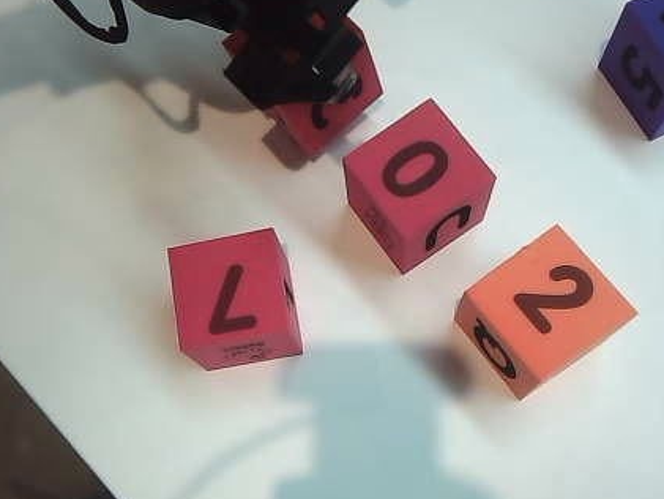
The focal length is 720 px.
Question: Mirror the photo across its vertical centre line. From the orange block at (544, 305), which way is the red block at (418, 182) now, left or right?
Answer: Right.

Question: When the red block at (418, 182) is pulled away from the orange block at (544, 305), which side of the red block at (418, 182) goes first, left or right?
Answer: Left.

